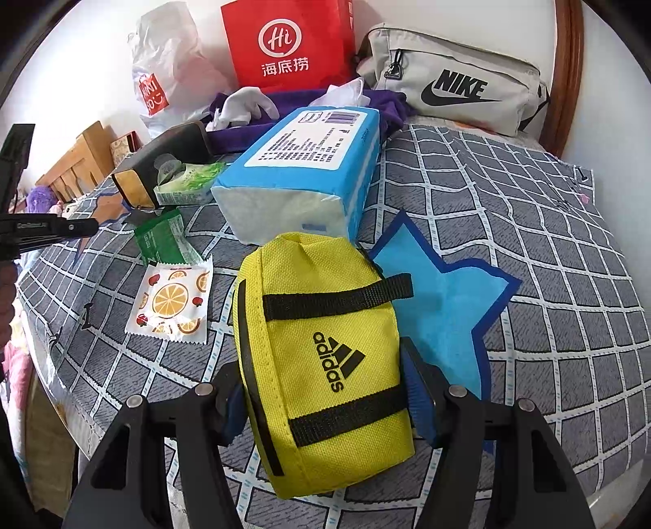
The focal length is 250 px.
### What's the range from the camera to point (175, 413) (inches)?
About 2.5 in

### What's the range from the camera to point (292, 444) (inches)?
About 2.8 in

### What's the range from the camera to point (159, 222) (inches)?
About 7.7 in

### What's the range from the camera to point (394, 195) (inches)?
About 7.9 in

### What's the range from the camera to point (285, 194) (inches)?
About 5.1 in

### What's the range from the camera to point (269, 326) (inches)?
About 3.5 in

